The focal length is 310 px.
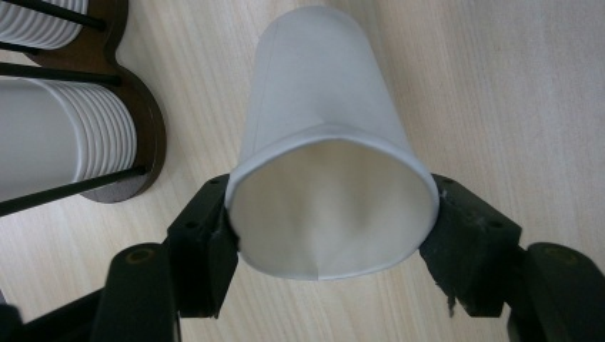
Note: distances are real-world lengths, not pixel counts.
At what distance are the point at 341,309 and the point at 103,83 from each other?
22.8cm

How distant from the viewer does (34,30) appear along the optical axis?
190 millimetres

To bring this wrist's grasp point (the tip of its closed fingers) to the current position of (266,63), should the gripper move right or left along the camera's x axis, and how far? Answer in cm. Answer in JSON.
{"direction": "left", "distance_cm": 2.1}

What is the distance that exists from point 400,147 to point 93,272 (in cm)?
30.7

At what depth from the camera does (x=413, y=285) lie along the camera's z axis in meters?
0.21

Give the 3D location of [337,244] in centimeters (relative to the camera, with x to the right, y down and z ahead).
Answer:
(1.1, 2.3, 9.8)

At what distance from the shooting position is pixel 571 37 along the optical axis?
0.527 feet

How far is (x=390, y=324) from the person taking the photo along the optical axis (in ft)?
0.71

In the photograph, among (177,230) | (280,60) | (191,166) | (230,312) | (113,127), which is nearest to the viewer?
(177,230)

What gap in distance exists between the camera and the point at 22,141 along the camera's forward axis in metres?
0.15

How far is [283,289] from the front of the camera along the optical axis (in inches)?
9.16

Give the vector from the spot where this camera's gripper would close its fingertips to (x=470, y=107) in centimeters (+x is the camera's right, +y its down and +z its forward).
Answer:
(8.7, -4.4, 6.5)

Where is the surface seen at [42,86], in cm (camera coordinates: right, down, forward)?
(-14.8, -4.8, 17.4)

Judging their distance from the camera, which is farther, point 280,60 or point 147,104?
point 147,104

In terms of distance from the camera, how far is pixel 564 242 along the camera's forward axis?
181 mm

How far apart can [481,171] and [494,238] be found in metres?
0.14

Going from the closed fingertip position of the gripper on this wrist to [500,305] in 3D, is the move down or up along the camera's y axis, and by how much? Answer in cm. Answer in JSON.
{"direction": "down", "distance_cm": 2.4}

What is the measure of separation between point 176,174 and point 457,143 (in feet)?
0.64

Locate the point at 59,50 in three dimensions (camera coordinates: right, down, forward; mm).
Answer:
(-174, -86, 219)

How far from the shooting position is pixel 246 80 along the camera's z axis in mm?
206

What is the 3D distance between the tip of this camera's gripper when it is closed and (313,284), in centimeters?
13.5

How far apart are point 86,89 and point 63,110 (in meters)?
0.03

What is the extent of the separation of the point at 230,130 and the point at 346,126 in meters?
0.16

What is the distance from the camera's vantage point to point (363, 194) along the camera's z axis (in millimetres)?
98

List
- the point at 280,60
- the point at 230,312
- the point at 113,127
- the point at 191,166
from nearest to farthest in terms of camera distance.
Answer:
the point at 280,60 → the point at 113,127 → the point at 191,166 → the point at 230,312

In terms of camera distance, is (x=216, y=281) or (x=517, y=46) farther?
(x=517, y=46)

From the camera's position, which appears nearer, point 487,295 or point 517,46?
point 487,295
